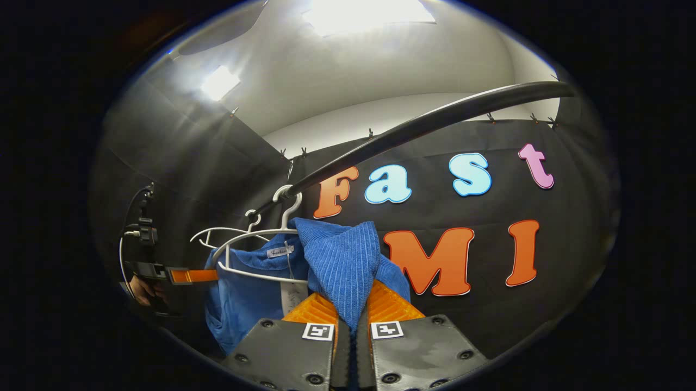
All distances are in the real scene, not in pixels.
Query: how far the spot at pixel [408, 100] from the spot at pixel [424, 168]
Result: 1.596 m.
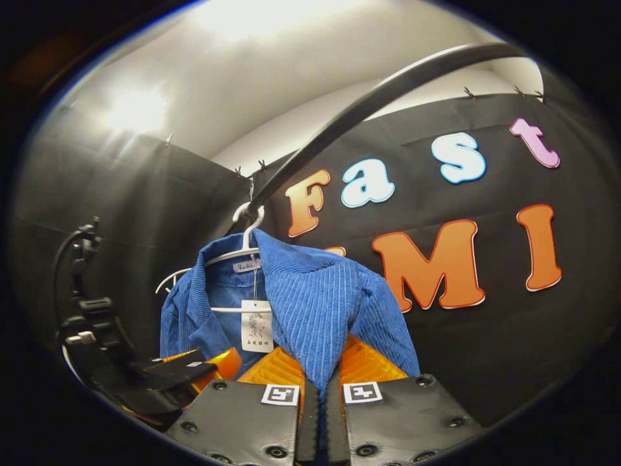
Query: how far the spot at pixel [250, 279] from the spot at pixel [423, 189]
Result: 0.582 m.
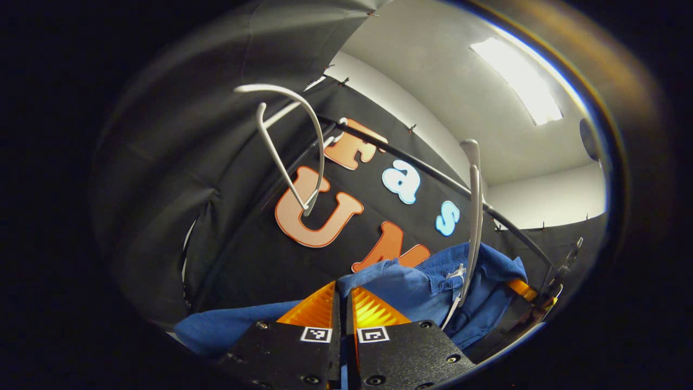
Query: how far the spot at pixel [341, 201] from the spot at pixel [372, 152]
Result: 0.337 m.
